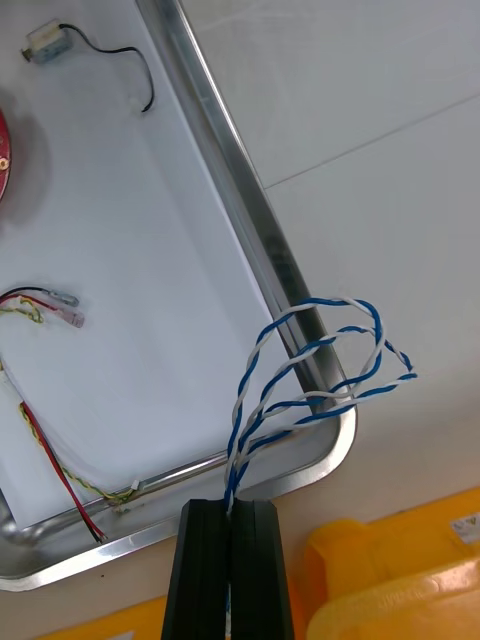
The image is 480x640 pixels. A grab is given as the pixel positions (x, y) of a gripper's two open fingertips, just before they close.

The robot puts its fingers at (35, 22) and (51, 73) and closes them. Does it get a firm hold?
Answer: Yes

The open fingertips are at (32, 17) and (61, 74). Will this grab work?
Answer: Yes

